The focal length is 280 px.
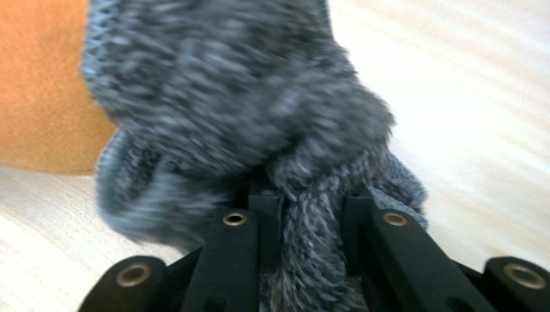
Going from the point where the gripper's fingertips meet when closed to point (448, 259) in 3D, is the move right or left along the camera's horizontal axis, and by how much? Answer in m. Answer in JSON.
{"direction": "right", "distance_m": 0.026}

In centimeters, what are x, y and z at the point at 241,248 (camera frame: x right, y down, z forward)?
(-0.7, 2.0, 6.1)

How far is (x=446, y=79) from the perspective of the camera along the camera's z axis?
0.456 ft

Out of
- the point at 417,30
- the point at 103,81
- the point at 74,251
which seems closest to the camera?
the point at 103,81

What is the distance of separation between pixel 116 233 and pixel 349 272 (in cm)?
10.1

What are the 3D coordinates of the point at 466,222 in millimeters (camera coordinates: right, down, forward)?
(84, 29, 122)

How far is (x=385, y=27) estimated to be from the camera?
0.481 ft

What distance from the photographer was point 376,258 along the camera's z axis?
66mm

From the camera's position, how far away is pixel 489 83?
5.44 inches

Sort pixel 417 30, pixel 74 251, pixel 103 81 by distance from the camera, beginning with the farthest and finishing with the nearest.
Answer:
pixel 417 30, pixel 74 251, pixel 103 81

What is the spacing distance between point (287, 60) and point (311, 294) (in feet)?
0.203

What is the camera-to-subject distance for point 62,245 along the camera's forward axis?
12.2cm

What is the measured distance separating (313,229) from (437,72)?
114 millimetres

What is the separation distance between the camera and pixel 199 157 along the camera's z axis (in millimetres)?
77

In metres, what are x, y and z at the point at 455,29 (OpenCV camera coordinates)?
(0.095, -0.066, 0.146)

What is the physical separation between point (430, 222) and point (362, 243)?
64mm

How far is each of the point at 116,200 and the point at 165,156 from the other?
0.021 m

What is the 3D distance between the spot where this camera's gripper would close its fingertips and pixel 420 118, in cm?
6.9

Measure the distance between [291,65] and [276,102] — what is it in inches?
0.44

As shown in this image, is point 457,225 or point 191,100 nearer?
point 191,100

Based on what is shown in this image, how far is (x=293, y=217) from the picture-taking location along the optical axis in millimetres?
78

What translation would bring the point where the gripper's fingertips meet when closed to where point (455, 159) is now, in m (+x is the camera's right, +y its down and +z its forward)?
(0.075, -0.005, 0.017)

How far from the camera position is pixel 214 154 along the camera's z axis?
76mm

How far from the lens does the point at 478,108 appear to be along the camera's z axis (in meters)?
0.135

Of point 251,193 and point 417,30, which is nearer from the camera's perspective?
point 251,193

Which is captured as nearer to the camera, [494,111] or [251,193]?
[251,193]

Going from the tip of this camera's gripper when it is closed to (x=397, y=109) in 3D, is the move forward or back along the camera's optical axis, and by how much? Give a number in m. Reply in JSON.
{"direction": "forward", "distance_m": 0.023}
